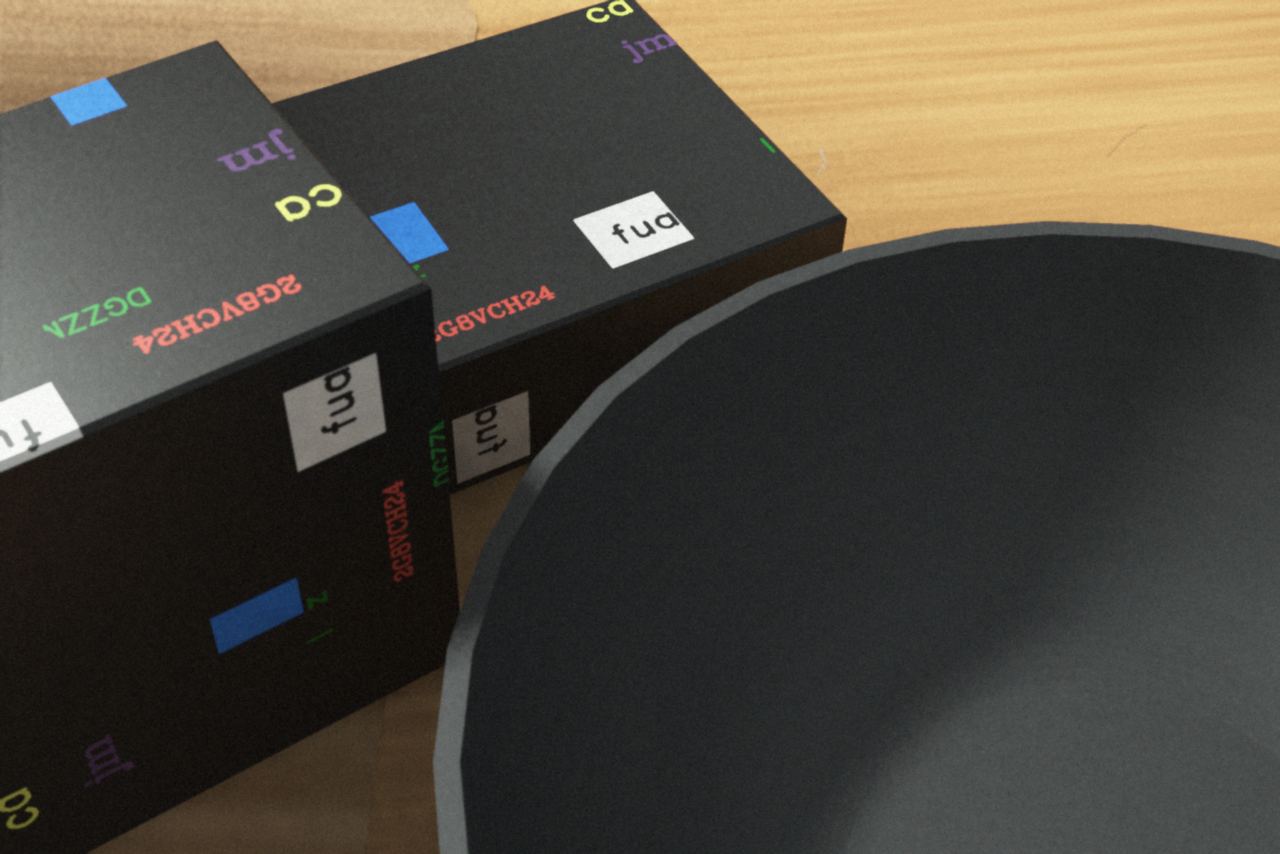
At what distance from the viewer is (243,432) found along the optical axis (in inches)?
8.09

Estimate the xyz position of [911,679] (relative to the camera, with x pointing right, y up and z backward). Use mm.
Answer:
(41, -38, -259)

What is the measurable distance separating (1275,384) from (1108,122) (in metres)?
0.113

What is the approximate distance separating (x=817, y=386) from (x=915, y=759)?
0.056m

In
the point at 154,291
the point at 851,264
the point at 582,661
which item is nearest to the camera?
the point at 154,291

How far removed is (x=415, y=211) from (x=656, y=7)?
0.119 metres

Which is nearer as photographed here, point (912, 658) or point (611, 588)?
point (611, 588)

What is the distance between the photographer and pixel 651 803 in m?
0.230

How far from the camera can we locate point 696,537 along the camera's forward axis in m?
0.248

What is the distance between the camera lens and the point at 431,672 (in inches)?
10.40

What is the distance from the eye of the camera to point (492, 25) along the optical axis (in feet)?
1.240

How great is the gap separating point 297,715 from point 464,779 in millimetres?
62

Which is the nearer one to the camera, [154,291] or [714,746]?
[154,291]

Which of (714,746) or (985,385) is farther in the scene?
(985,385)

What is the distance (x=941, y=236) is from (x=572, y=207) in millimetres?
65

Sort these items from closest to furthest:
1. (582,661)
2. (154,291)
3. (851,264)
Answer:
(154,291)
(582,661)
(851,264)

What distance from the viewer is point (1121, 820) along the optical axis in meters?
0.245

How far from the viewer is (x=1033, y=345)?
266 mm

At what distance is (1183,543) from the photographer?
26.7 centimetres

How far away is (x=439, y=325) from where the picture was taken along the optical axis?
0.270 meters

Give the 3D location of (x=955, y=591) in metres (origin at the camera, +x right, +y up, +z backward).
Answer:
(0.048, -0.025, -0.266)

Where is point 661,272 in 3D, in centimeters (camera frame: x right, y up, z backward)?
(0.3, 2.5, -28.0)

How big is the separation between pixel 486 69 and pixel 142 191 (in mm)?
109
